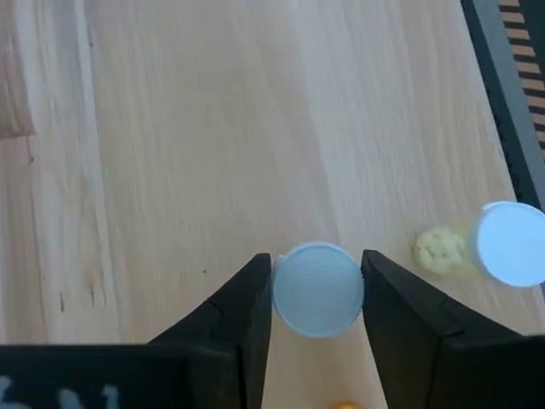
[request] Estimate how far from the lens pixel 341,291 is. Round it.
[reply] ~11 centimeters
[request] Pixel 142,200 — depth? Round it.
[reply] ~18 centimeters
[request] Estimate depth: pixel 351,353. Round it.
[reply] ~17 centimeters
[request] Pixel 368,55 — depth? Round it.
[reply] ~19 centimeters
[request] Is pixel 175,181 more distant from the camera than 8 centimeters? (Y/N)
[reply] Y
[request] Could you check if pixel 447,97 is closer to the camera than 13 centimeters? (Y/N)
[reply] N
